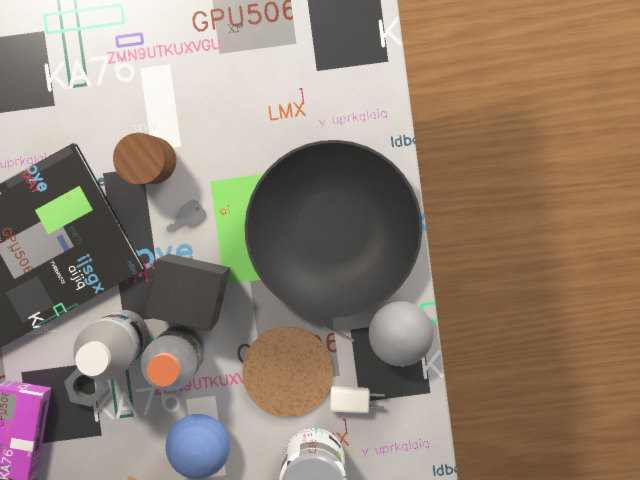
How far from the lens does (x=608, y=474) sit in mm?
1831

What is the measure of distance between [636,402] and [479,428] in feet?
0.865

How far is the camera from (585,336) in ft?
5.969

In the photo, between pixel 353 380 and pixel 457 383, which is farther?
pixel 457 383

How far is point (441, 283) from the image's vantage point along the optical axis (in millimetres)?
1815

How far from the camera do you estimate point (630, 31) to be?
70.60 inches

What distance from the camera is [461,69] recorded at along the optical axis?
1.797 meters

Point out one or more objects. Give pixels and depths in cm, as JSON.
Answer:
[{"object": "box", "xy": [187, 291], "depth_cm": 108.1}, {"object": "nut", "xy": [80, 395], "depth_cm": 115.8}]

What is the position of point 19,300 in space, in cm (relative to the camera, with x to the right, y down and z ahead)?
(-31.4, 6.3, 114.9)

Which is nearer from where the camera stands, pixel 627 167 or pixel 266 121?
pixel 266 121

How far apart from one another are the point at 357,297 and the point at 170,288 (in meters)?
0.196

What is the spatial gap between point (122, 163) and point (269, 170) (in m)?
0.149

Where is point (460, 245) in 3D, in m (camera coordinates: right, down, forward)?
(0.231, 0.009, 1.812)

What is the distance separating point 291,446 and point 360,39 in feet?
1.402

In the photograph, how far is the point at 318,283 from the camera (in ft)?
3.786

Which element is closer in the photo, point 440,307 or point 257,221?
point 257,221

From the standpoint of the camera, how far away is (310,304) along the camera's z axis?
1.134 metres

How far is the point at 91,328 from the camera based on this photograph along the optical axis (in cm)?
105.2
